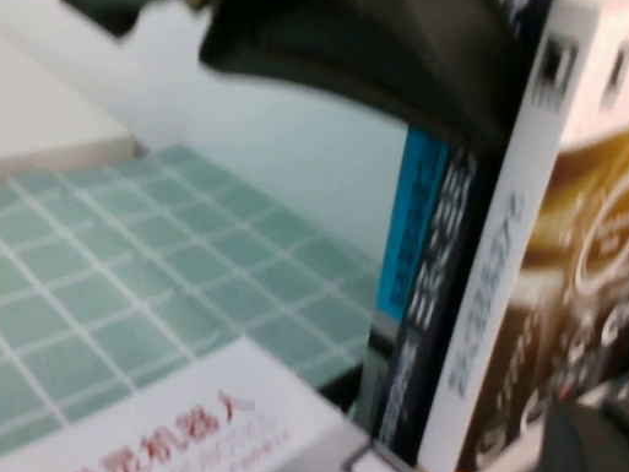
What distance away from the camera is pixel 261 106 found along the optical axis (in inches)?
22.79

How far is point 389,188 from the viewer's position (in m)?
0.515

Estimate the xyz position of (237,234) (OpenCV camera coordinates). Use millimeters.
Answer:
(-57, -1, 545)

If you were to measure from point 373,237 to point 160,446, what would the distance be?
0.337 metres

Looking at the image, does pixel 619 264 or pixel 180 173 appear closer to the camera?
pixel 619 264

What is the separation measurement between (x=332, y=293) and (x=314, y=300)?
0.017 meters

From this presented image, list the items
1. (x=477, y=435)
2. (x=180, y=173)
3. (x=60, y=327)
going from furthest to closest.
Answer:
(x=180, y=173) > (x=60, y=327) > (x=477, y=435)

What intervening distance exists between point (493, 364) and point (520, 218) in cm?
4.5

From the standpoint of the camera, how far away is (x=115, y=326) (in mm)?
431

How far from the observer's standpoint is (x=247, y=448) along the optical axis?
0.730 ft

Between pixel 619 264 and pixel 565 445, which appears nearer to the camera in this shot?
pixel 565 445

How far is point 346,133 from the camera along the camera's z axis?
0.526 metres

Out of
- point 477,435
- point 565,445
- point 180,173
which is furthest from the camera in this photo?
point 180,173

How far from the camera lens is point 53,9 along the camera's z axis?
0.756 metres

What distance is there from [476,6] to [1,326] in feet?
1.136

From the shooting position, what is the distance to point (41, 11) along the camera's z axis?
2.540 ft

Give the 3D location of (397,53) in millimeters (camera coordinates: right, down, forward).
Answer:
(17, -38, 155)

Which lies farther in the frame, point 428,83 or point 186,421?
point 186,421

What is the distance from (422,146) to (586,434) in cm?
10.6

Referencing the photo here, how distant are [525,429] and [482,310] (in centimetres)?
6.7

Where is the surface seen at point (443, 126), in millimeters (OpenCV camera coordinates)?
(29, -25, 171)

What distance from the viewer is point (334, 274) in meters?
0.521

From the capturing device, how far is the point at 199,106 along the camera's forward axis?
634mm
